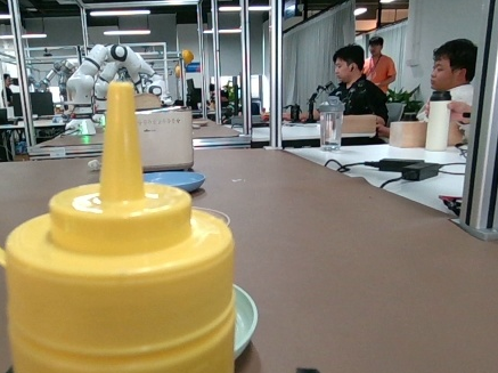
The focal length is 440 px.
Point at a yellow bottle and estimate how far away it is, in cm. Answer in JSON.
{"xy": [121, 276], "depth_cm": 9.2}
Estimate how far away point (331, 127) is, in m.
1.718
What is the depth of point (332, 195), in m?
0.894
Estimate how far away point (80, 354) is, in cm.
9.6
